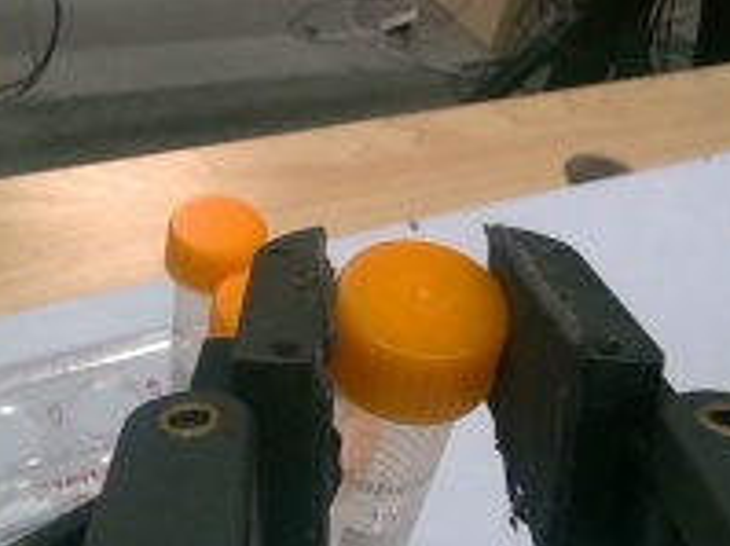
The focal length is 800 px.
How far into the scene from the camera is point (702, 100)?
1.819ft

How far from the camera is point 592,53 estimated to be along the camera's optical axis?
152.8cm

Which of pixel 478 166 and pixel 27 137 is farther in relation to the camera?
pixel 27 137

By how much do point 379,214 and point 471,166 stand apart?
2.93 inches

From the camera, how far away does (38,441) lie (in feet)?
0.583

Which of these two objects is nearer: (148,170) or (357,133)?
(148,170)

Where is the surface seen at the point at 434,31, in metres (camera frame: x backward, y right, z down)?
(-2.000, 0.171, -0.603)

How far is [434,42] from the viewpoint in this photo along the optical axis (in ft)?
6.421

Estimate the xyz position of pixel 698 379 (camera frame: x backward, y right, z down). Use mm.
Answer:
(-335, 137, 44)

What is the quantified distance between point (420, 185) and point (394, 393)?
33.9cm

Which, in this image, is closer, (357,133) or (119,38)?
(357,133)

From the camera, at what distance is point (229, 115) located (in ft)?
5.137

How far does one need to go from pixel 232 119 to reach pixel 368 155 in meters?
1.181

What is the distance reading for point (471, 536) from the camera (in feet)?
0.858

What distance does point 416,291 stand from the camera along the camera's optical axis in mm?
99

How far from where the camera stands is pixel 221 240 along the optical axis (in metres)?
0.162

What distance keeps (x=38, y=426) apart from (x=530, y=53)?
1.501 metres

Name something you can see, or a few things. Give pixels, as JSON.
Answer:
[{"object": "clear rack", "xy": [23, 441]}]
